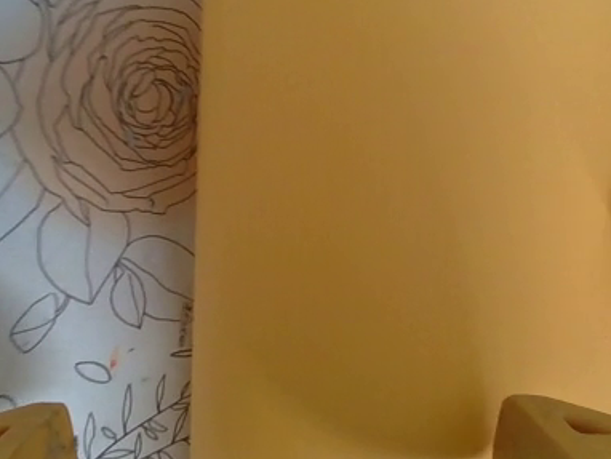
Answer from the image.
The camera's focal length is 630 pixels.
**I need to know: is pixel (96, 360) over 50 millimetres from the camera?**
Yes.

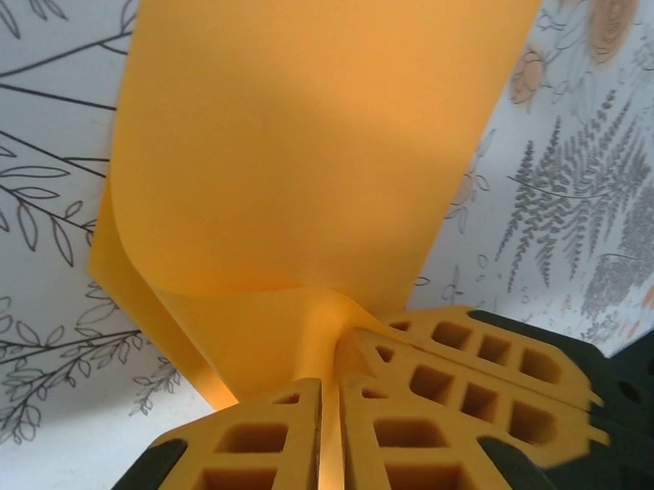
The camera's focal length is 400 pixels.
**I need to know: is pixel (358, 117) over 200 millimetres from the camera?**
No.

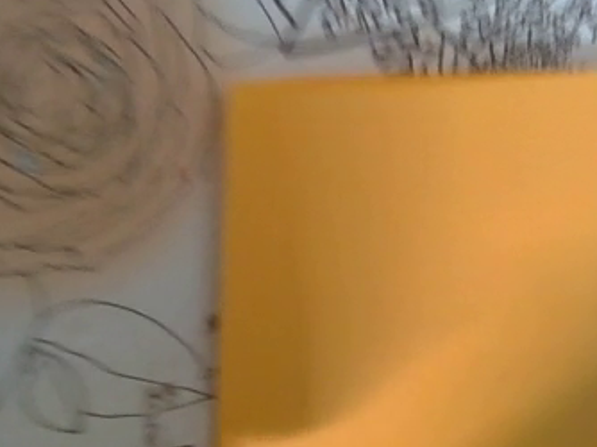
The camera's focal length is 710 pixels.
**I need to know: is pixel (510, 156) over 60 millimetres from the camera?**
Yes.

